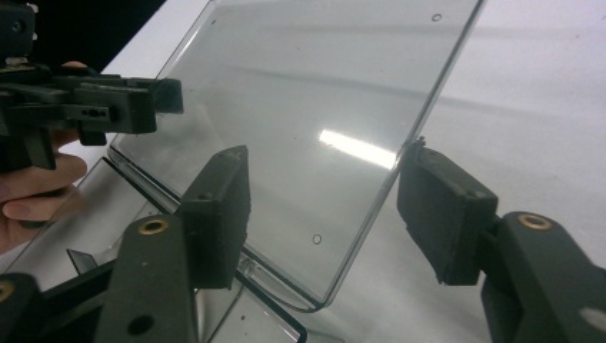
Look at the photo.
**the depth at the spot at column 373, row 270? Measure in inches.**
5.0 in

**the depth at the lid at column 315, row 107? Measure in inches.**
7.6 in

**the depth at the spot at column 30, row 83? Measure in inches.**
7.7 in

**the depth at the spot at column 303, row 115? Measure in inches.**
7.6 in

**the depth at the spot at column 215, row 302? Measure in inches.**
6.0 in

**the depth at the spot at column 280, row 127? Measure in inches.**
7.7 in

